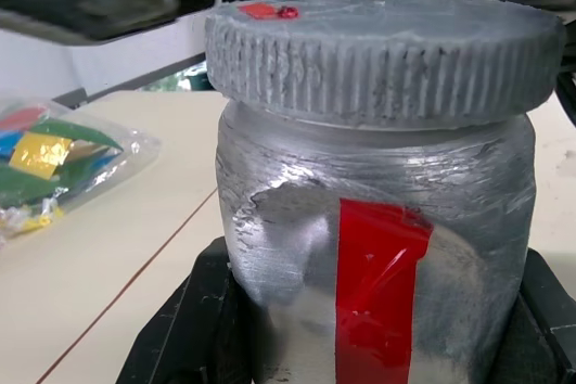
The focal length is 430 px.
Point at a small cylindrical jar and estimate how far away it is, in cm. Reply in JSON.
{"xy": [376, 183], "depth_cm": 5.5}
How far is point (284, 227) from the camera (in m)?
0.060
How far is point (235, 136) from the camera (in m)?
0.063
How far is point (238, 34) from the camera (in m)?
0.055
